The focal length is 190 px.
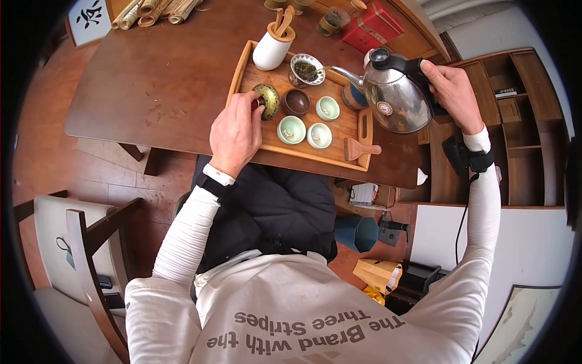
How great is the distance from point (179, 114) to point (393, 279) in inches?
65.15

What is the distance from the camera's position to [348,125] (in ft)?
1.528

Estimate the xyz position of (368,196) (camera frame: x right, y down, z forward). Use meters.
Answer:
(0.380, 0.064, 0.915)

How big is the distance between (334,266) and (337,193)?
57.0 cm

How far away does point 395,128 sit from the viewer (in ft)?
1.085

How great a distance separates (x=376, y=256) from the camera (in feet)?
4.756

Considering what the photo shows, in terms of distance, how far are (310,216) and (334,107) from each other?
11.46 inches

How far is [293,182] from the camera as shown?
56.8 centimetres

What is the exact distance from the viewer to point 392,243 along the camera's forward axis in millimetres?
1514

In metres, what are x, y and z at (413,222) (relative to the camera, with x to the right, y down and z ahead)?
(1.267, 0.408, 1.678)

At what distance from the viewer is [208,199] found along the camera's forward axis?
0.273m

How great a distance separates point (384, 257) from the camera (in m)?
1.487

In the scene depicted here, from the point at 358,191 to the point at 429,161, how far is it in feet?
3.005

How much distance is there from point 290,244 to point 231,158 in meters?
0.287

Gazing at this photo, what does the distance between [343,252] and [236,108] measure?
126.1cm

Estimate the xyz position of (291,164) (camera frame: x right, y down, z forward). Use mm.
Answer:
(-8, -43, 405)

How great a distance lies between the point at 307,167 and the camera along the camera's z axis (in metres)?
0.422

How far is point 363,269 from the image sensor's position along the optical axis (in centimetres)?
127.8
